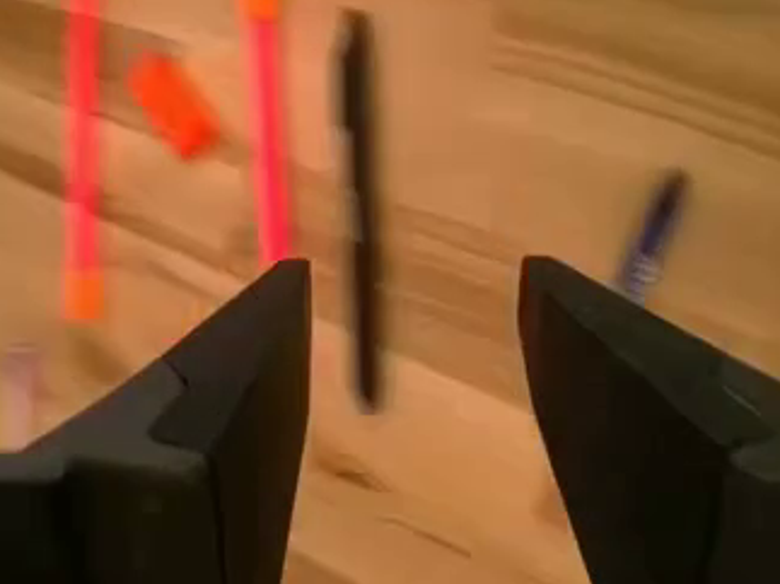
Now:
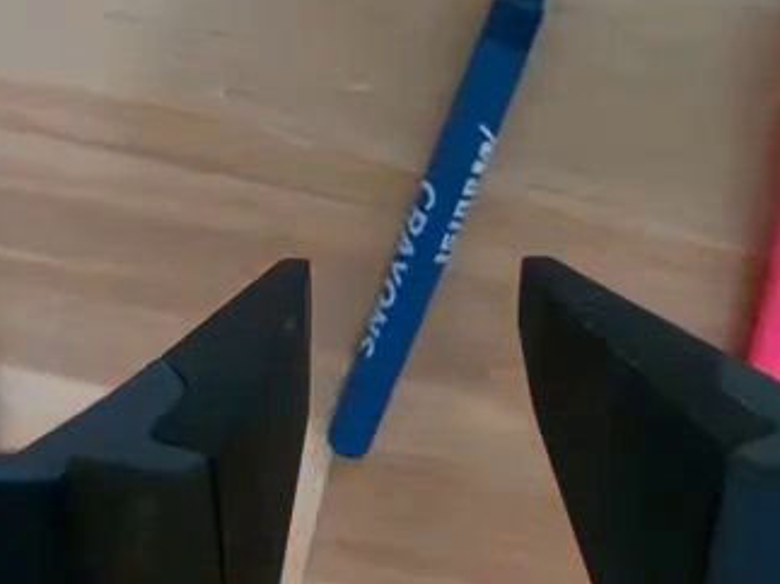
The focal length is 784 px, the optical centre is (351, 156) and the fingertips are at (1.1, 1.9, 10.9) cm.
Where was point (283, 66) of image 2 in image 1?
[554, 219]
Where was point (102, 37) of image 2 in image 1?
[475, 198]
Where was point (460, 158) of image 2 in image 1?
[631, 270]
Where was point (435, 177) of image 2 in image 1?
[624, 282]
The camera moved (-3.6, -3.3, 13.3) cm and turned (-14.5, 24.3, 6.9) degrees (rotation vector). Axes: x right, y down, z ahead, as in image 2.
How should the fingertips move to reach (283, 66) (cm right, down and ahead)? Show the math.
Match in image 1: (554, 219)
Lens distortion: small
With the camera's turn undone = (554, 219) rotated by (14.5, -24.3, -6.9) degrees = (209, 13)
Disparity in x = 209 - 283 = -74 px
Pixels from centre = 209 - 351 = -142 px
Depth = (focal length * move right - pixels from centre * move ahead) / disparity = (784 * (-3.6) - (-142) * 13.3) / (-74) = (-2822.4 - (-1888.6)) / (-74) = -933.8 / (-74) = 12.6 cm
Right of the camera = (x - centre x) * depth / focal length = (283 - 351) * 12.6 / 784 = -1.1 cm
Down from the camera = (y - centre y) * depth / focal length = (66 - 156) * 12.6 / 784 = -1.4 cm
From the fingertips = (right, down, depth) - fingertips = (-1.1, -1.4, 12.6) - (1.1, 1.9, 10.9) = (-2.2, -3.3, 1.7) cm
Between the fingers? no
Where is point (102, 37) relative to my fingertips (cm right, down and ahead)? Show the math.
Match in image 1: (475, 198)
Lens distortion: small
With the camera's turn undone = (475, 198) rotated by (14.5, -24.3, -6.9) degrees = (126, -2)
Disparity in y = -2 - 37 = -39 px
Pixels from centre = -2 - 156 = -158 px
Depth = (focal length * move down - pixels from centre * move ahead) / disparity = (784 * (-3.3) - (-158) * 13.3) / (-39) = (-2587.2 - (-2101.4)) / (-39) = -485.8 / (-39) = 12.5 cm
Right of the camera = (x - centre x) * depth / focal length = (102 - 351) * 12.5 / 784 = -4.0 cm
Down from the camera = (y - centre y) * depth / focal length = (37 - 156) * 12.5 / 784 = -1.9 cm
From the fingertips = (right, down, depth) - fingertips = (-4.0, -1.9, 12.5) - (1.1, 1.9, 10.9) = (-5.1, -3.8, 1.6) cm
Between the fingers? no
